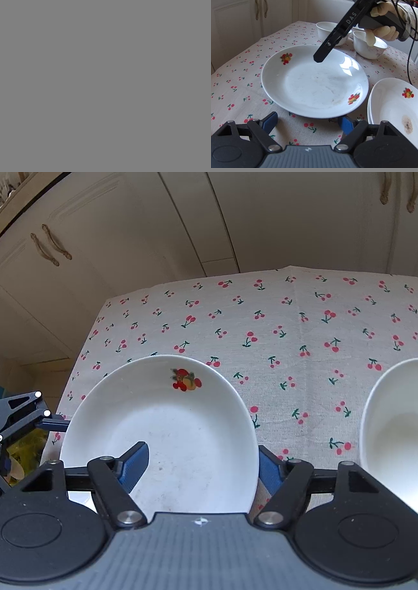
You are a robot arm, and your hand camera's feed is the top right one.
[INFO] depth reading for the spot at (324,78) (centimeters): 22.4
[INFO] depth reading for the cherry tablecloth seen at (236,81) (centimeters): 19.6
[INFO] depth reading for the round white ceramic plate seen at (314,81) (centimeters): 21.6
[INFO] depth reading for the spot at (218,92) (centimeters): 16.9
[INFO] depth reading for the spot at (338,57) (centimeters): 24.7
[INFO] depth reading for the spot at (237,93) (centimeters): 17.6
[INFO] camera depth of the spot at (370,17) (centimeters): 17.0
